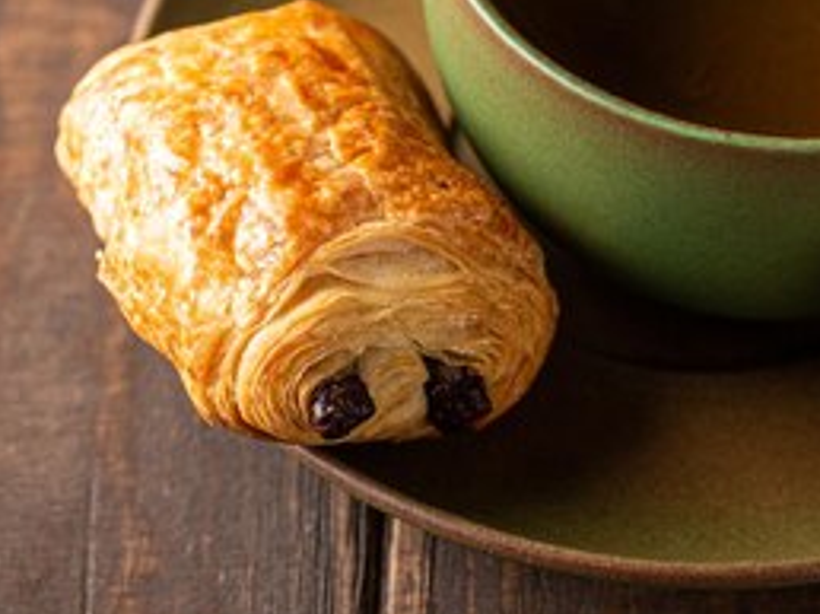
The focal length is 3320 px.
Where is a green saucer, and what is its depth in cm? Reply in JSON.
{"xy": [758, 392], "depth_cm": 43.2}
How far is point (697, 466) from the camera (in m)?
0.422
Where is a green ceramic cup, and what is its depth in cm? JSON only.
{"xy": [802, 195], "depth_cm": 40.2}
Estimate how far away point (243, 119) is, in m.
0.416
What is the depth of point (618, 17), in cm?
45.5
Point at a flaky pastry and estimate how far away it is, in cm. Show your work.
Pixel: (306, 230)
Edge pixels: (96, 65), (510, 402)
Span in the image = √((510 − 96)² + (402 − 65)²) = 534 px
Actual span ≈ 6.6 cm
Distance from the camera = focal length × actual span / span in the image = 3320 × 6.6 / 534 = 41.0 cm
